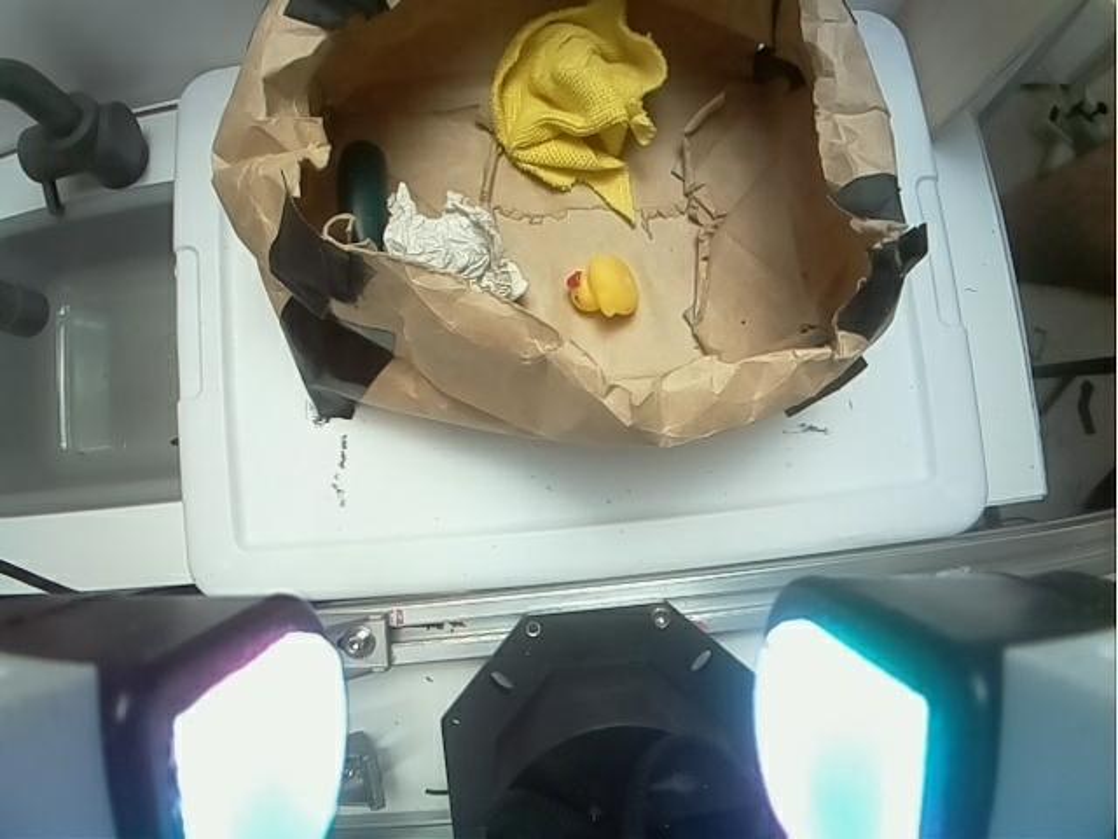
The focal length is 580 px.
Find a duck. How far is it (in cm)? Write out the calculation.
Pixel: (603, 289)
Edges: (569, 296), (635, 279)
Size in the image = √((635 - 569)² + (296 - 279)²) = 68 px
True size ≈ 3.3 cm
Distance = focal length · true size / size in the image = 580 · 3.3 / 68 = 28.1 cm
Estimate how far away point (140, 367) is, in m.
0.29
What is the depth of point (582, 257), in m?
0.29
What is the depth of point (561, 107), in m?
0.28
